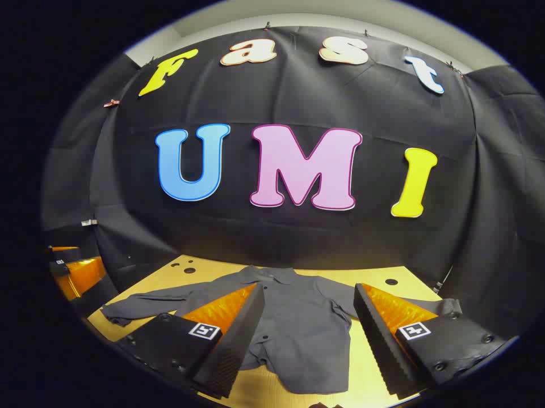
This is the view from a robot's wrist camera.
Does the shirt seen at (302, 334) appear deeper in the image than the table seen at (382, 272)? no
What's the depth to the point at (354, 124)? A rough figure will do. It's about 50 centimeters away.
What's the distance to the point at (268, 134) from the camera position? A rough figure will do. Looks like 54 centimeters.
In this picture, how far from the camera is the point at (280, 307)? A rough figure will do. Roughly 45 centimeters.
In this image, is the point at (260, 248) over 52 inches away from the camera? no
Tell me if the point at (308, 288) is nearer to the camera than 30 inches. yes
